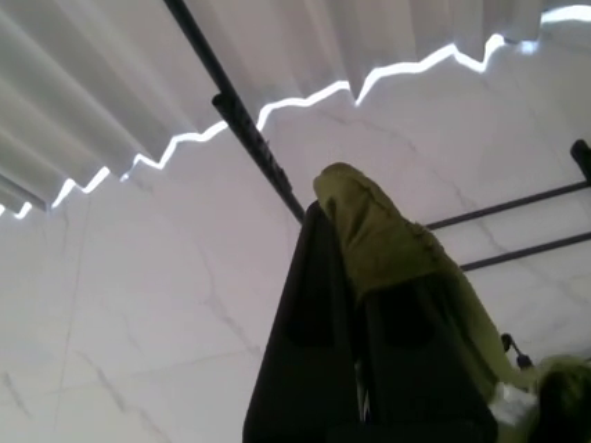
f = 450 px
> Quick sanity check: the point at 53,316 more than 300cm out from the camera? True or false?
false
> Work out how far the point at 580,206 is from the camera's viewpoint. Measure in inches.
45.4in
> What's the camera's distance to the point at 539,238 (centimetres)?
115.2cm
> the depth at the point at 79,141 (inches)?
63.2in
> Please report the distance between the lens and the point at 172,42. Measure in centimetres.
132.8cm
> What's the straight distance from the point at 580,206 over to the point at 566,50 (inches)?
22.3in
